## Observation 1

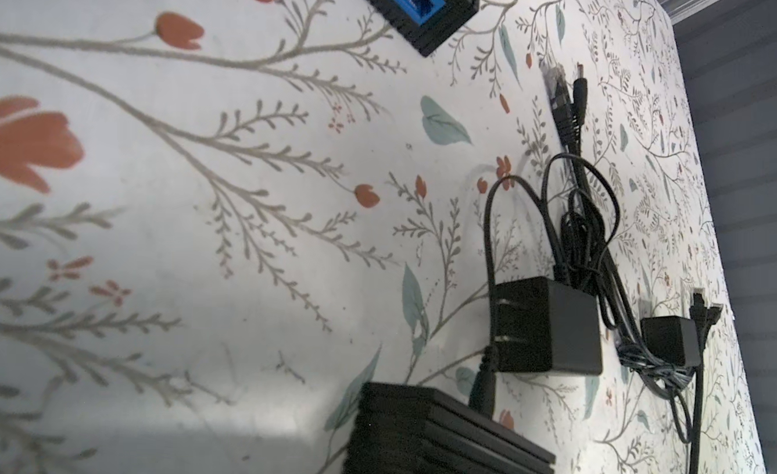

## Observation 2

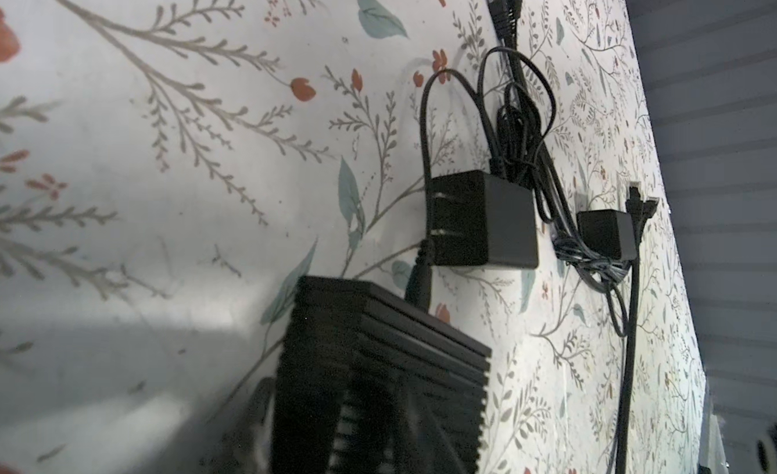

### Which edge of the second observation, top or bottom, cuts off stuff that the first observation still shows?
Top

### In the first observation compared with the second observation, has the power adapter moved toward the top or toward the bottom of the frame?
Toward the bottom

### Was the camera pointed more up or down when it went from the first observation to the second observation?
Down

